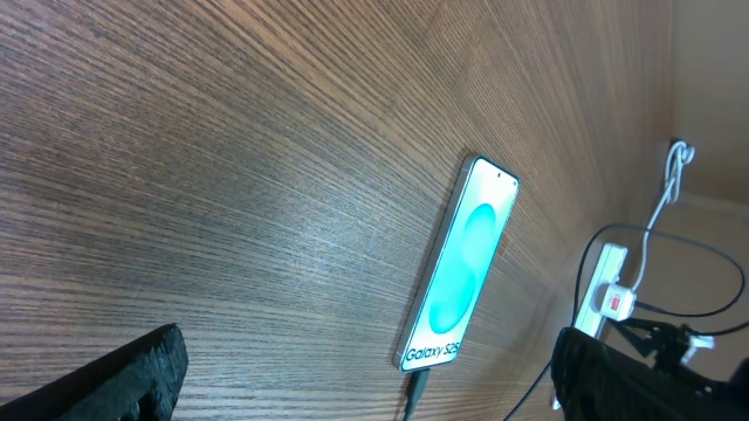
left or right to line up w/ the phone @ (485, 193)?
right
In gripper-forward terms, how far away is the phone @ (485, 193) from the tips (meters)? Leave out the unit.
0.157
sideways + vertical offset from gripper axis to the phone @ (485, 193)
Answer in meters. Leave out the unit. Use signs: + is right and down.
(0.072, 0.026)
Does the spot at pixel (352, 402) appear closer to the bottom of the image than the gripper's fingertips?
yes
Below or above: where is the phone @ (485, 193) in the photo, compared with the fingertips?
above
